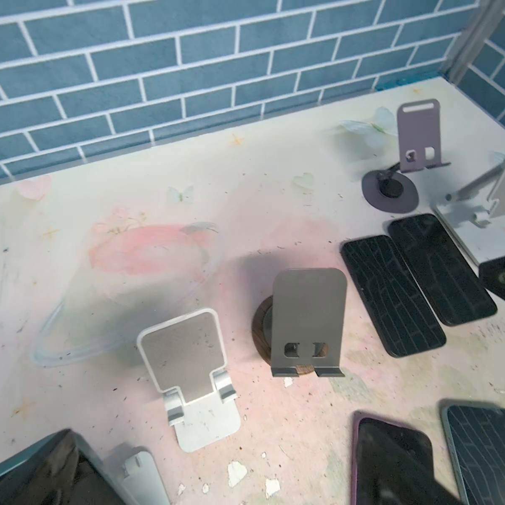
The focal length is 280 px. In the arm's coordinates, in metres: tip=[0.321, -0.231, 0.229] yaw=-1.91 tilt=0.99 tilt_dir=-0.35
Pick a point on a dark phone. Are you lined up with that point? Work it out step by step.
Dark phone: at (30, 477)
Where the gripper would land, going straight down: (210, 439)
Gap right in the image ≈ -0.048 m
Gap up in the image ≈ -0.011 m
Image right, in the arm's axes = (cos(yaw), sin(yaw)) = (cos(-1.91), sin(-1.91)) = (-0.333, -0.943)
Image up, in the arm's axes = (-sin(yaw), cos(yaw)) = (0.943, -0.333)
Move = gap right · image right + gap up · image up = -0.048 · (-0.333, -0.943) + (-0.011) · (0.943, -0.333) = (0.006, 0.049) m
New position = tip + move = (0.321, -0.231) + (0.006, 0.049) = (0.327, -0.182) m
Distance to move = √(0.006² + 0.049²) = 0.049 m
Lined up (within 0.02 m)? 0.049 ≥ 0.02, so no
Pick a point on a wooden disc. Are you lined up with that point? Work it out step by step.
Wooden disc: at (259, 332)
Where the gripper would land, going straight down: (210, 439)
Gap right in the image ≈ 0.053 m
Gap up in the image ≈ 0.098 m
Image right, in the arm's axes = (cos(yaw), sin(yaw)) = (cos(-1.91), sin(-1.91)) = (-0.333, -0.943)
Image up, in the arm's axes = (-sin(yaw), cos(yaw)) = (0.943, -0.333)
Move = gap right · image right + gap up · image up = 0.053 · (-0.333, -0.943) + 0.098 · (0.943, -0.333) = (0.075, -0.083) m
New position = tip + move = (0.321, -0.231) + (0.075, -0.083) = (0.396, -0.314) m
Distance to move = √(0.075² + (-0.083)²) = 0.112 m
Lined up (within 0.02 m)? 0.112 ≥ 0.02, so no
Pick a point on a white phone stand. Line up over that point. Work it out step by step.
White phone stand: at (139, 474)
Where the gripper would land, going straight down: (210, 439)
Gap right in the image ≈ -0.067 m
Gap up in the image ≈ -0.028 m
Image right, in the arm's axes = (cos(yaw), sin(yaw)) = (cos(-1.91), sin(-1.91)) = (-0.333, -0.943)
Image up, in the arm's axes = (-sin(yaw), cos(yaw)) = (0.943, -0.333)
Move = gap right · image right + gap up · image up = -0.067 · (-0.333, -0.943) + (-0.028) · (0.943, -0.333) = (-0.004, 0.073) m
New position = tip + move = (0.321, -0.231) + (-0.004, 0.073) = (0.317, -0.158) m
Distance to move = √((-0.004)² + 0.073²) = 0.073 m
Already lined up (within 0.02 m)? 0.073 ≥ 0.02, so no
